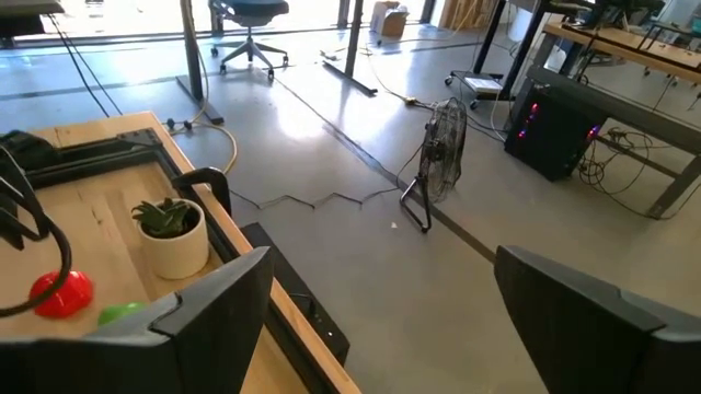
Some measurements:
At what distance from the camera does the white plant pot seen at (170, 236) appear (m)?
0.43
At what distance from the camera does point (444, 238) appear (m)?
1.86
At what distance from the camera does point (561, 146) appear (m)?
2.42
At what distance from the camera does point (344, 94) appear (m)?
3.05
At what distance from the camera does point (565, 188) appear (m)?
2.44
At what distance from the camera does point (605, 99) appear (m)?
2.34
